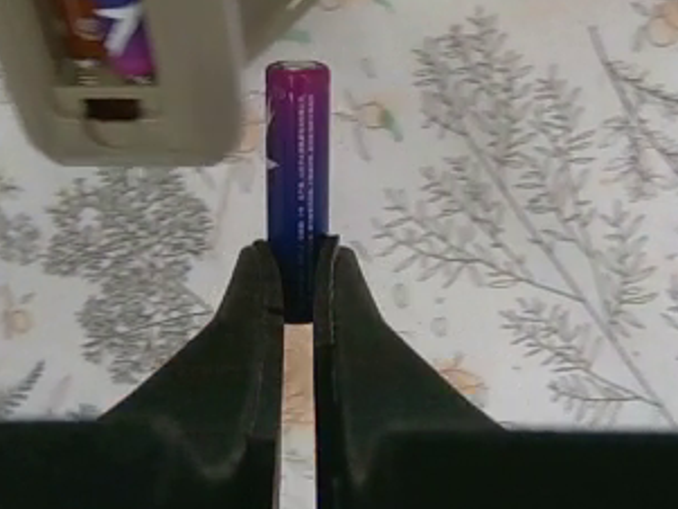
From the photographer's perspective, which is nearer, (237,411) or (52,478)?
(52,478)

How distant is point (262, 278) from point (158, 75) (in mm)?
62

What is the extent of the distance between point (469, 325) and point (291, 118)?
160 millimetres

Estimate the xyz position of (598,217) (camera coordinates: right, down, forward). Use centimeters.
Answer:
(7.7, -1.1, 26.7)

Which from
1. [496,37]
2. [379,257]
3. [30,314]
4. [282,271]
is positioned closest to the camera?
[282,271]

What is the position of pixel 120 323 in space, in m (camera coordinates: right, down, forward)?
(-0.073, 0.022, 0.297)

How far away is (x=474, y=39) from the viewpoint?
0.847ft

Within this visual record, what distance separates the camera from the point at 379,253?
279mm

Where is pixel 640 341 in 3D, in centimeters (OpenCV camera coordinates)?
(9.1, 2.6, 27.5)

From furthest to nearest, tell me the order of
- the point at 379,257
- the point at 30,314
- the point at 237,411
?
1. the point at 30,314
2. the point at 379,257
3. the point at 237,411

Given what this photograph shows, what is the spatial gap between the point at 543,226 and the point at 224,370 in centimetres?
19.3

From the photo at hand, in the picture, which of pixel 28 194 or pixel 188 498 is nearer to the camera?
pixel 188 498

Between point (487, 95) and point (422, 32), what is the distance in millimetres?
27

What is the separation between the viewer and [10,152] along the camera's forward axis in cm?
28.7

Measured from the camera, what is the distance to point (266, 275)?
0.418 feet

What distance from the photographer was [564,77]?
0.258 meters

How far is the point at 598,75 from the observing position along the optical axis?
0.841 feet

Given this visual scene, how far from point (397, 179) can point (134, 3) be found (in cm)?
13.0

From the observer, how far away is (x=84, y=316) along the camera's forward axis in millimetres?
299

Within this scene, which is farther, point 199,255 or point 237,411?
point 199,255

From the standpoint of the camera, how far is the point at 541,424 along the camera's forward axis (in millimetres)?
286

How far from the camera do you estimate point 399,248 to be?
0.278 m

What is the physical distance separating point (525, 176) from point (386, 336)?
0.173m
